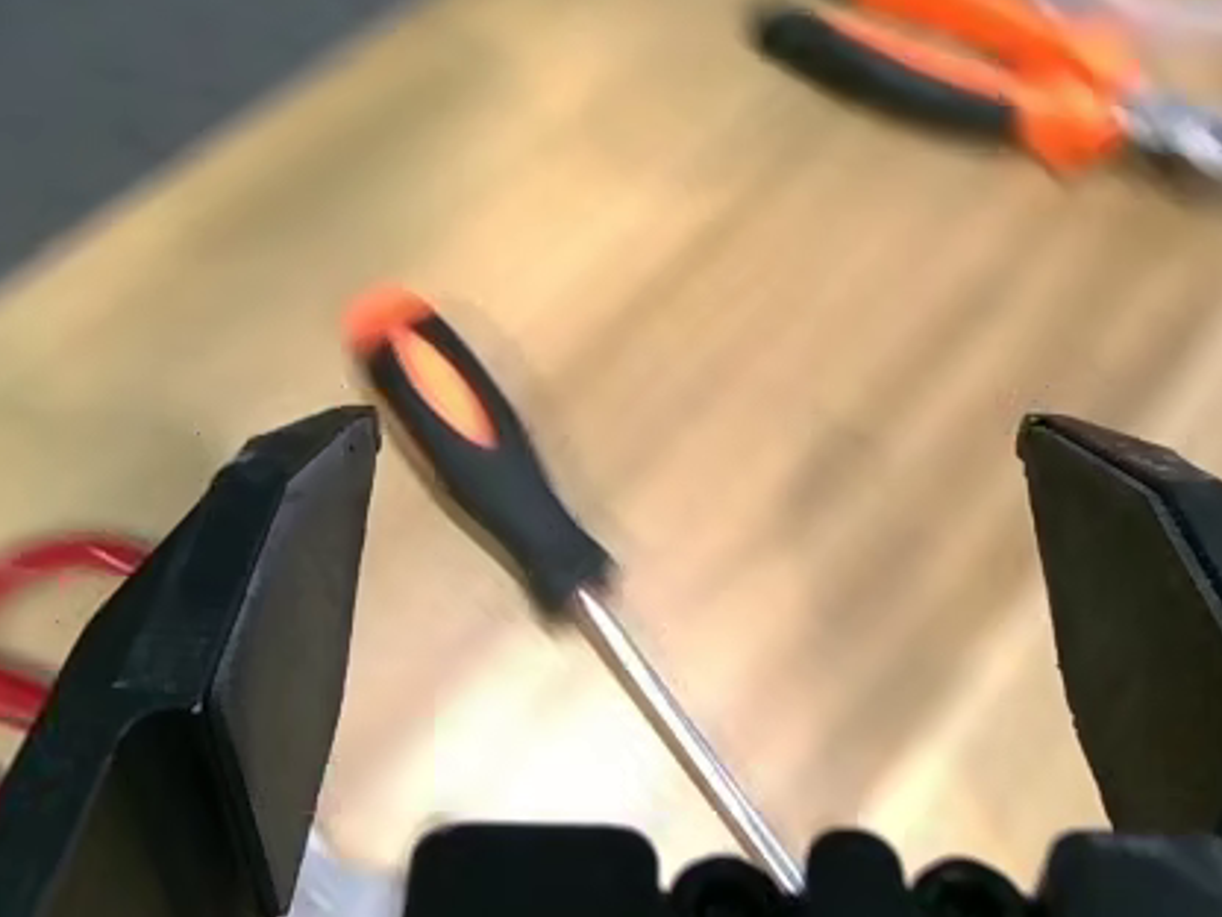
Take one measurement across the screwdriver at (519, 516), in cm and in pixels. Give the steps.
Physical span ≈ 14.1 cm
Opposite edges: (371, 294), (728, 830)
Span in pixels = sqrt((728 - 371)^2 + (830 - 294)^2) = 644 px
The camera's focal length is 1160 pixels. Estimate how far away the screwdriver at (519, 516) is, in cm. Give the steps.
Distance from the camera = focal length * physical span / span in pixels = 1160 * 14.1 / 644 = 25.4 cm
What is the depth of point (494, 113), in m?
0.326
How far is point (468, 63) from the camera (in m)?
0.335
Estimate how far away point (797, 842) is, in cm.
23.1
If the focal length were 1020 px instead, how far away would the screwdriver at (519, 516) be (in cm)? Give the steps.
Distance from the camera = focal length * physical span / span in pixels = 1020 * 14.1 / 644 = 22.3 cm
